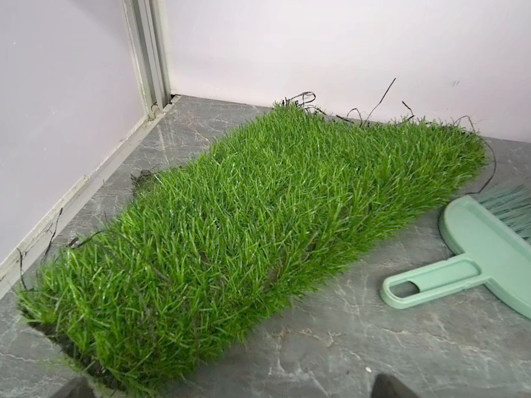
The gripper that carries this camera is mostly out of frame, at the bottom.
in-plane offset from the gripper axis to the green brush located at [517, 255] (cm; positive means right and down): +22.0, +2.5
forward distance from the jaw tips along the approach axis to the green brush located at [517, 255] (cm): 12.4
